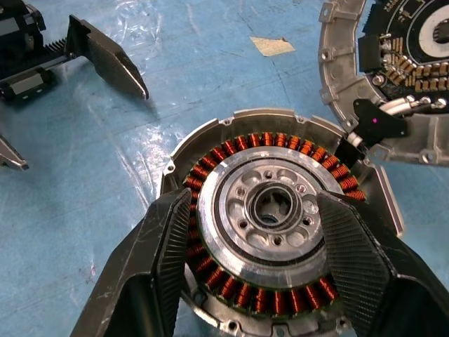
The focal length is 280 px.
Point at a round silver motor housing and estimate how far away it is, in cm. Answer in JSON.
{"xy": [211, 140], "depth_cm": 12.7}
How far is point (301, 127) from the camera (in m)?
0.127
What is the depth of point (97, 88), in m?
0.197
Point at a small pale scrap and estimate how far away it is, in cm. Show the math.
Pixel: (273, 47)
Opposite edges: (255, 46), (293, 47)
Size in pixels = √((293 − 255)² + (47 − 46)²) = 38 px
Actual size ≈ 2.8 cm
Depth = focal length × actual size ÷ size in pixels = 280 × 2.8 ÷ 38 = 20.6 cm
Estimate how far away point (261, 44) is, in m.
0.209
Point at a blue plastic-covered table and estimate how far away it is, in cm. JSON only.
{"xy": [85, 176], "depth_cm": 16.3}
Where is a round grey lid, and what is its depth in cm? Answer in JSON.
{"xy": [393, 84], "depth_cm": 10.5}
